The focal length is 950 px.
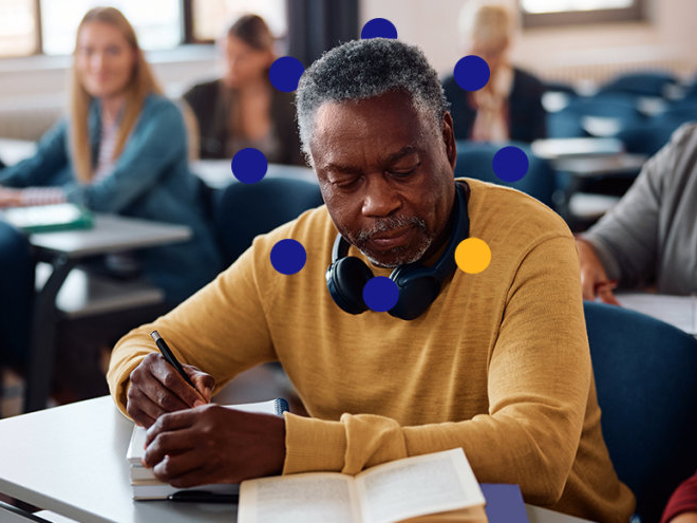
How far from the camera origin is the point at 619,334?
1.44m

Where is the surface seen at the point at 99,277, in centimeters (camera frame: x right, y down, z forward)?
(-79, 5, 298)

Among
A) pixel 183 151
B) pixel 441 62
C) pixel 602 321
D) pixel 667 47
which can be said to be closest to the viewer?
pixel 602 321

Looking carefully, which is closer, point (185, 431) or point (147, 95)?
point (185, 431)

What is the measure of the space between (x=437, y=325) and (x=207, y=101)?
309cm

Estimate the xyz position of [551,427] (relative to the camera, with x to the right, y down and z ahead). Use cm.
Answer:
(22, 18, 105)

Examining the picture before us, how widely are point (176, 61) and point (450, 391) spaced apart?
5436 mm

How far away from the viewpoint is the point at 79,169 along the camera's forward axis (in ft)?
10.7

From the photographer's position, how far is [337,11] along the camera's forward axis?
263 inches

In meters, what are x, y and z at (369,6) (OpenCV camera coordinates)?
(0.15, -1.88, 7.02)

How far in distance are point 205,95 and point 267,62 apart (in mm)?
338

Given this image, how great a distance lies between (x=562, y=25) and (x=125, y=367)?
806 centimetres

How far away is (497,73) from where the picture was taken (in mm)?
4432

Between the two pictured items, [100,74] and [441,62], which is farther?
[441,62]

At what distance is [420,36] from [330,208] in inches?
260

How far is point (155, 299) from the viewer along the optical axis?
108 inches

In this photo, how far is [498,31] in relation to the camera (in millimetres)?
4424

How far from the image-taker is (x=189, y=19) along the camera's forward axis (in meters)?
6.36

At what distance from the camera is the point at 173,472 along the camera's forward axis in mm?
985

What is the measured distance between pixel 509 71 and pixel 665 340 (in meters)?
3.27

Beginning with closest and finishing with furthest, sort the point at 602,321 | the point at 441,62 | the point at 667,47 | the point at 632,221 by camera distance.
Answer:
1. the point at 602,321
2. the point at 632,221
3. the point at 441,62
4. the point at 667,47

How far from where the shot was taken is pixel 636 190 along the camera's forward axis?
7.19ft
